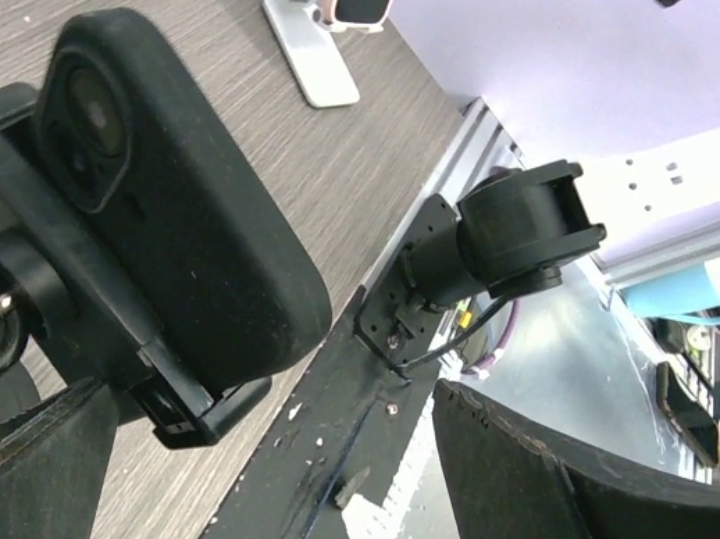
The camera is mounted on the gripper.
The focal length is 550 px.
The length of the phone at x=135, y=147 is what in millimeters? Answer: 78 mm
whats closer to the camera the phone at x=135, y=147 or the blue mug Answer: the phone
